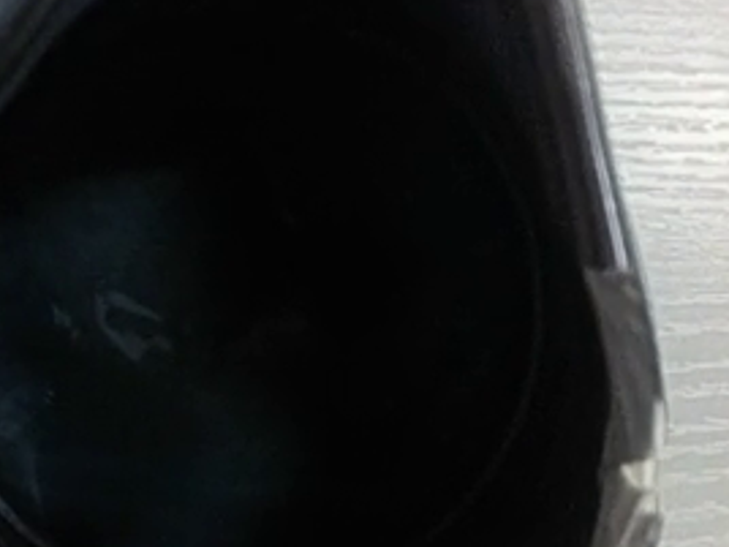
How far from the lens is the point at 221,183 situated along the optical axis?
0.421 feet

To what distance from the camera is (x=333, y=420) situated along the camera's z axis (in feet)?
0.429

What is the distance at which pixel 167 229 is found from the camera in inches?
5.03

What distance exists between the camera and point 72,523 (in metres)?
0.123

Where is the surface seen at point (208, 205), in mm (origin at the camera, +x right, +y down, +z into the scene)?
(-22, -10, 128)

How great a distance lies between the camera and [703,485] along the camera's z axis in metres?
0.153

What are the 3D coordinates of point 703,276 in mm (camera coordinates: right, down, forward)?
(58, 0, 153)

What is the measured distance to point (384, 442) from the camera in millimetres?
130

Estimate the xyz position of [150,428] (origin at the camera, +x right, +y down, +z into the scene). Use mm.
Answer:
(-30, 22, 127)

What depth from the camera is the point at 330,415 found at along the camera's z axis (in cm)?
13.1

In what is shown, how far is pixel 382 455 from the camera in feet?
0.427

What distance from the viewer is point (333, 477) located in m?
0.130
